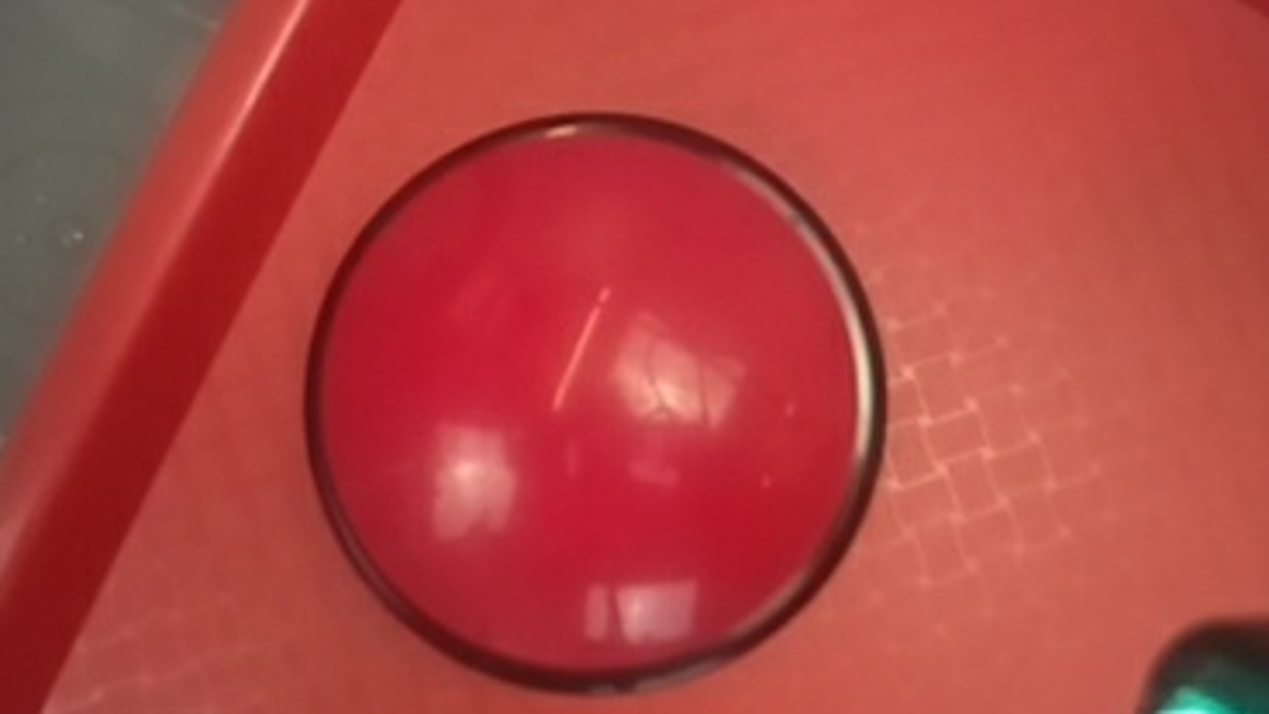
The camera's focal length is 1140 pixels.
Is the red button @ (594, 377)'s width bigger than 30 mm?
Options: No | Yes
Yes
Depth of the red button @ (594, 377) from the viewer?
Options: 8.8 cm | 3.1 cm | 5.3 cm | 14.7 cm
14.7 cm
